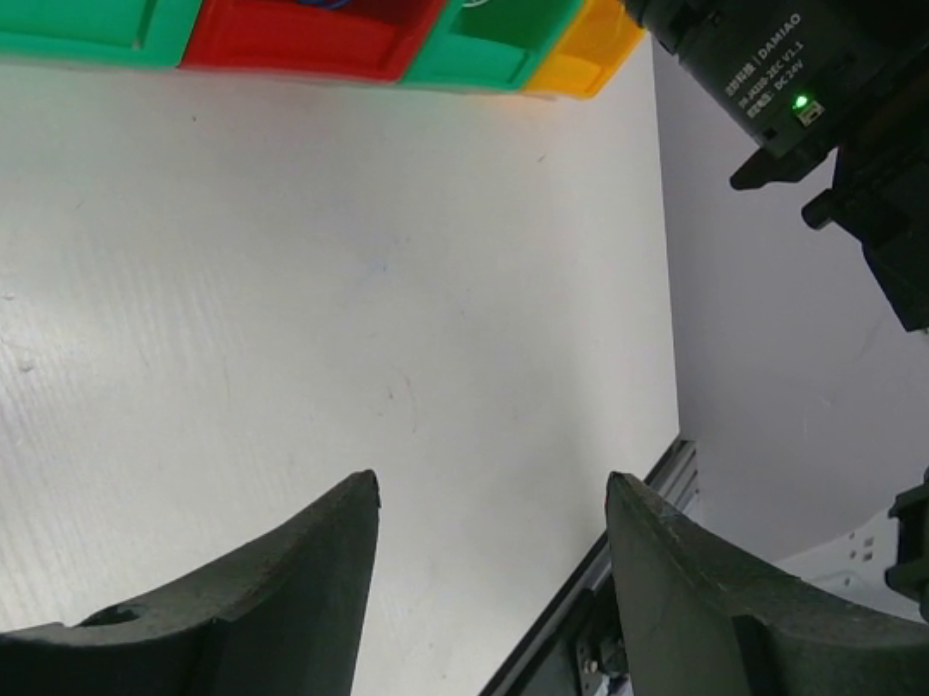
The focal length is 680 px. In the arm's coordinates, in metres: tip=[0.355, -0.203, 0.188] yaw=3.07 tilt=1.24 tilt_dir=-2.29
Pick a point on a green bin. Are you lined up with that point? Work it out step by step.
Green bin: at (139, 25)
Spot straight below the gripper: (68, 449)
Gap right in the image ≈ -0.001 m
Gap up in the image ≈ 0.133 m
Image right, in the arm's axes = (cos(yaw), sin(yaw)) = (cos(3.07), sin(3.07)) = (-0.997, 0.072)
Image up, in the arm's axes = (-sin(yaw), cos(yaw)) = (-0.072, -0.997)
Move = gap right × image right + gap up × image up = -0.001 × (-0.997, 0.072) + 0.133 × (-0.072, -0.997) = (-0.009, -0.133) m
Target = tip + move = (0.355, -0.203) + (-0.009, -0.133) = (0.346, -0.336) m
Distance to move = √((-0.009)² + (-0.133)²) = 0.133 m
Lined up (within 0.02 m)? 0.133 ≥ 0.02, so no
